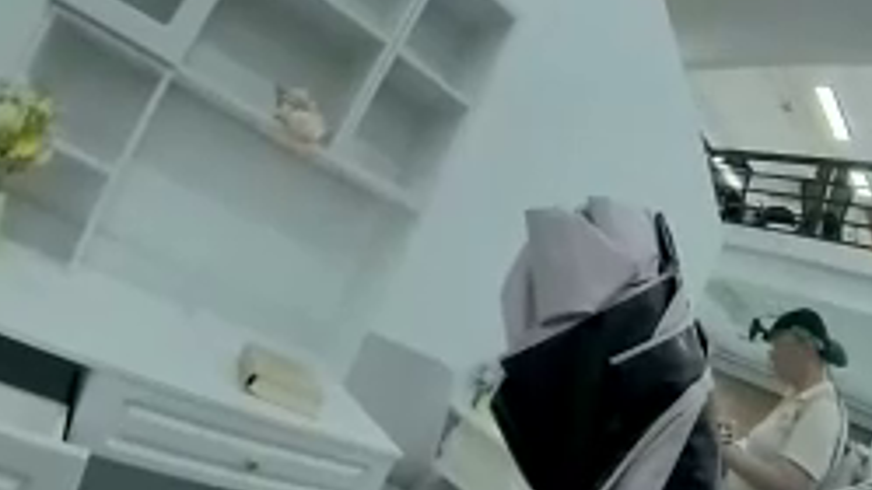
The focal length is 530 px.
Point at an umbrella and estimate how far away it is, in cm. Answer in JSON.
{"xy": [607, 386], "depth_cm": 16.5}
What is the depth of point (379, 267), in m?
1.56
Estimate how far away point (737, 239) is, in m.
4.80
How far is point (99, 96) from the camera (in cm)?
117.7
